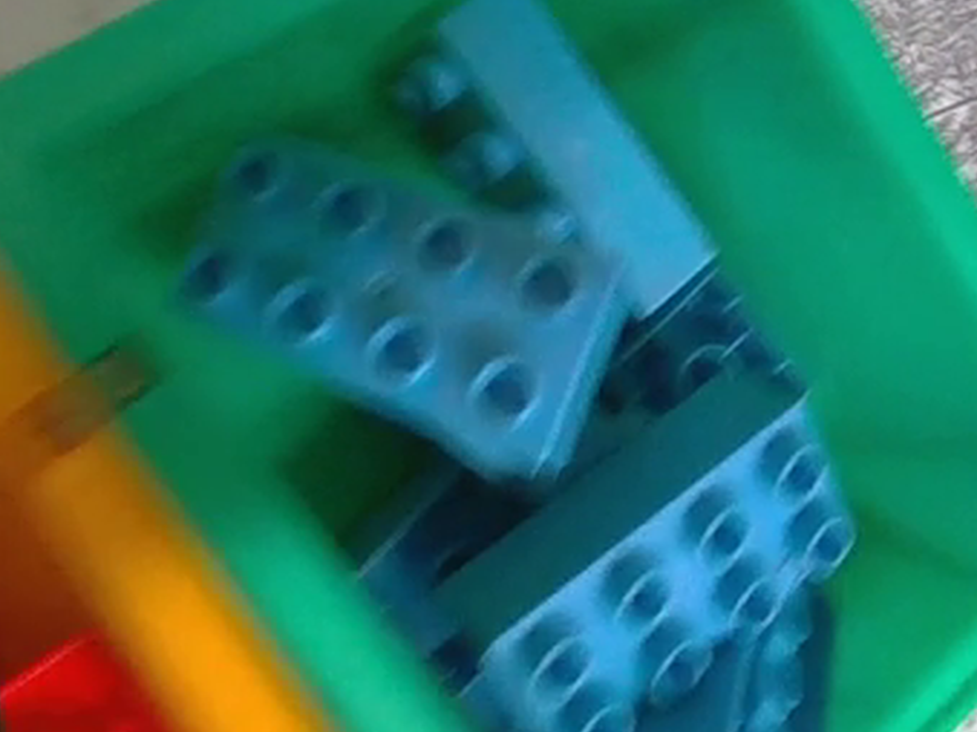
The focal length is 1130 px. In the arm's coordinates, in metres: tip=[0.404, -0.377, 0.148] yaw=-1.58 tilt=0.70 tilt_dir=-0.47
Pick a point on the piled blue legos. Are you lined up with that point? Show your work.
Piled blue legos: pixel (453, 304)
Where the gripper would land if lowered vertically: (408, 618)
Error right in the picture ~ 0.014 m
Error up in the picture ~ 0.042 m
Picture right, in the arm's axes = (cos(yaw), sin(yaw)) = (cos(-1.58), sin(-1.58)) = (-0.009, -1.000)
Picture up, in the arm's axes = (-sin(yaw), cos(yaw)) = (1.000, -0.009)
Move = error right * picture right + error up * picture up = 0.014 * (-0.009, -1.000) + 0.042 * (1.000, -0.009) = (0.042, -0.014) m
New position = tip + move = (0.404, -0.377) + (0.042, -0.014) = (0.446, -0.391) m
Distance to move = sqrt(0.042**2 + (-0.014)**2) = 0.044 m
Lined up (within 0.02 m)? 0.044 >= 0.02, so no
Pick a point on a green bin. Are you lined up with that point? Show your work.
Green bin: pixel (969, 275)
Where the gripper would land if lowered vertically: (408, 618)
Error right in the picture ~ 0.087 m
Error up in the picture ~ 0.045 m
Picture right, in the arm's axes = (cos(yaw), sin(yaw)) = (cos(-1.58), sin(-1.58)) = (-0.009, -1.000)
Picture up, in the arm's axes = (-sin(yaw), cos(yaw)) = (1.000, -0.009)
Move = error right * picture right + error up * picture up = 0.087 * (-0.009, -1.000) + 0.045 * (1.000, -0.009) = (0.044, -0.087) m
New position = tip + move = (0.404, -0.377) + (0.044, -0.087) = (0.448, -0.464) m
Distance to move = sqrt(0.044**2 + (-0.087)**2) = 0.097 m
Lined up (within 0.02 m)? 0.097 >= 0.02, so no
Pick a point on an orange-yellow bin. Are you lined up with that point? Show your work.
Orange-yellow bin: pixel (177, 574)
Where the gripper would land if lowered vertically: (408, 618)
Error right in the picture ~ -0.027 m
Error up in the picture ~ 0.006 m
Picture right, in the arm's axes = (cos(yaw), sin(yaw)) = (cos(-1.58), sin(-1.58)) = (-0.009, -1.000)
Picture up, in the arm's axes = (-sin(yaw), cos(yaw)) = (1.000, -0.009)
Move = error right * picture right + error up * picture up = -0.027 * (-0.009, -1.000) + 0.006 * (1.000, -0.009) = (0.006, 0.027) m
New position = tip + move = (0.404, -0.377) + (0.006, 0.027) = (0.410, -0.350) m
Distance to move = sqrt(0.006**2 + 0.027**2) = 0.028 m
Lined up (within 0.02 m)? 0.028 >= 0.02, so no
